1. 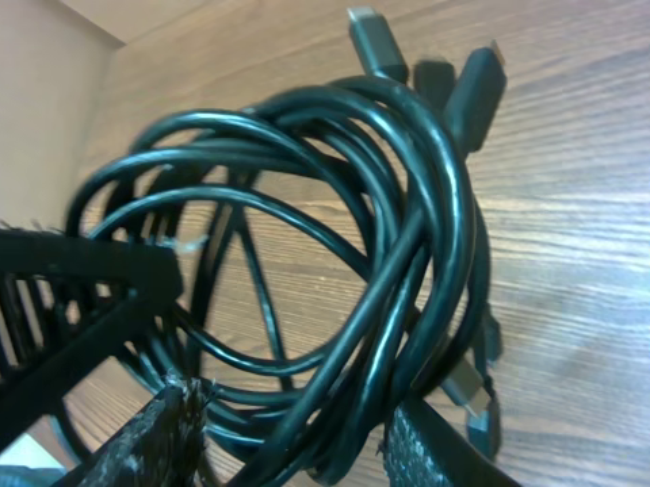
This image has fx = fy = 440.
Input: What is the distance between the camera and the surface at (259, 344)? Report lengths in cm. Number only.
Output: 48.6
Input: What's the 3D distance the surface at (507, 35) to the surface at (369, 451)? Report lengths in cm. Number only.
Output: 38.9
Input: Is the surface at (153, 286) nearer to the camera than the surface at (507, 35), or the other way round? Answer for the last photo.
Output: surface at (153, 286)
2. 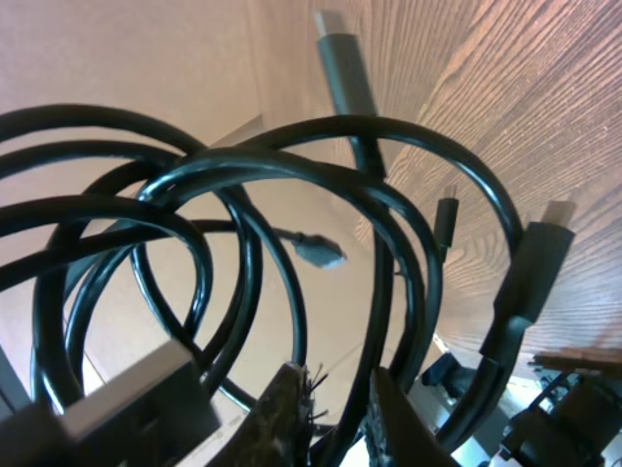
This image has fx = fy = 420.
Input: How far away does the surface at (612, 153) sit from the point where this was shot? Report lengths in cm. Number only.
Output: 29.9
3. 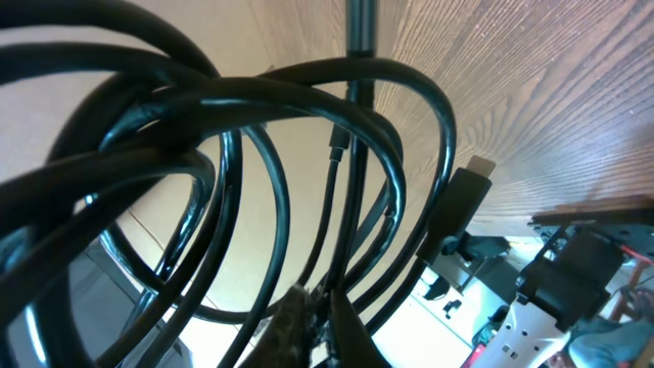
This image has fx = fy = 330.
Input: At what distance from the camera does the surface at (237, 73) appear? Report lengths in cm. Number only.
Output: 92.4
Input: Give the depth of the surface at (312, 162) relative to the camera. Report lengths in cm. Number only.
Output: 106.7
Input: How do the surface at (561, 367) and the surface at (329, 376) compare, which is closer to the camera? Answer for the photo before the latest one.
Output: surface at (561, 367)
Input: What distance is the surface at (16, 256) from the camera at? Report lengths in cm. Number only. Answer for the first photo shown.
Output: 9.7
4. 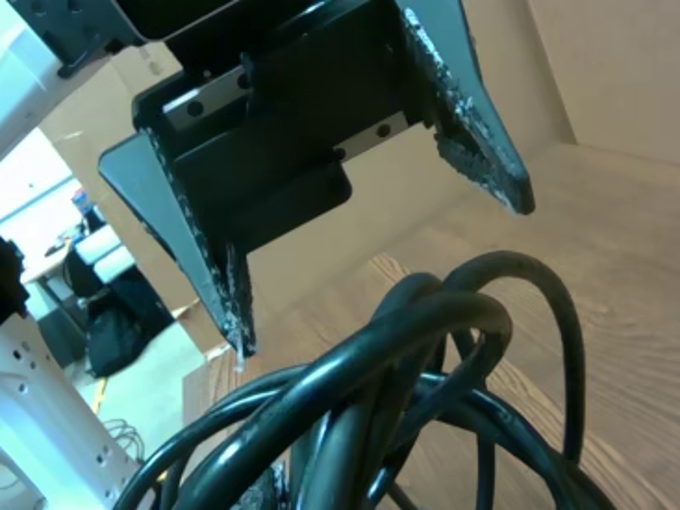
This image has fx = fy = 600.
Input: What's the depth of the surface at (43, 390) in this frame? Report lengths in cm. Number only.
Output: 41.6
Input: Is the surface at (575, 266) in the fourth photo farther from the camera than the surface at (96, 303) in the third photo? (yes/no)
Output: No
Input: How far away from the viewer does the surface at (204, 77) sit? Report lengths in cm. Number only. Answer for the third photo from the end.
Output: 81.8
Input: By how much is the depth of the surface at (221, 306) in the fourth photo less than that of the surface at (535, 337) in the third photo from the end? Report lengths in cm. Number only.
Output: 42.1
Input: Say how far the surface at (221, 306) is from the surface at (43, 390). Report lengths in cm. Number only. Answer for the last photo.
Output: 31.9
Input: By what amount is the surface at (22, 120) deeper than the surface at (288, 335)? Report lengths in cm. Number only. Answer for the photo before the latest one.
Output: 46.0
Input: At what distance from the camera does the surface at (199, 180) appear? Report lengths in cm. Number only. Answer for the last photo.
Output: 21.6
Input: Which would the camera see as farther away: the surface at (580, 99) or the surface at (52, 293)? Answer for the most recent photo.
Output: surface at (52, 293)
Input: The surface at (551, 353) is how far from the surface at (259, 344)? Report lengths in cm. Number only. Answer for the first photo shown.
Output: 28.8
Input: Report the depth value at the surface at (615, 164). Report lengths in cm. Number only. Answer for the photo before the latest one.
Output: 36.4
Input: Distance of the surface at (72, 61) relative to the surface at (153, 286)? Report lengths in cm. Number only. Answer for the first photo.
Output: 99.9
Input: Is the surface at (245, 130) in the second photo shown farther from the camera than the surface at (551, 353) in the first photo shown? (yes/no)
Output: Yes
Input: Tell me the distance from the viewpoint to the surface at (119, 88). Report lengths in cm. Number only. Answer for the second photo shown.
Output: 70.8
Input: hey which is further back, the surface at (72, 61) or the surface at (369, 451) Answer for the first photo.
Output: surface at (72, 61)
